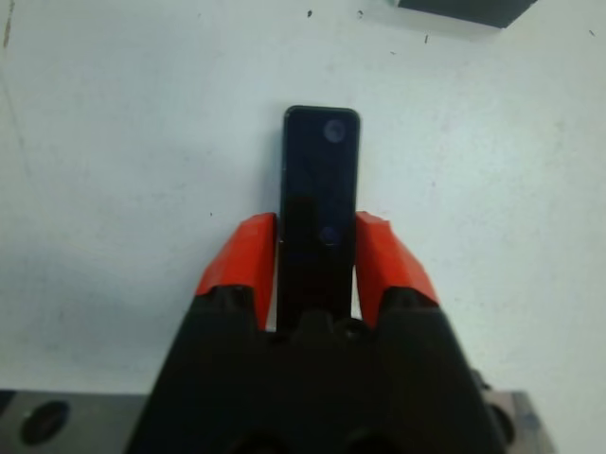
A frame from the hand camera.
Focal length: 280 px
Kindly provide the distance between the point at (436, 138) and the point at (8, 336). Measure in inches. about 7.4 inches
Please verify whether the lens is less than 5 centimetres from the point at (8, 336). no
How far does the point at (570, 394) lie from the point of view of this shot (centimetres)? about 12.6 centimetres
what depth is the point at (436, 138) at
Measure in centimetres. about 11.1 centimetres
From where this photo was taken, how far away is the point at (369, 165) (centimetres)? about 11.1 centimetres
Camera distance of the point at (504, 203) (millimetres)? about 115 millimetres
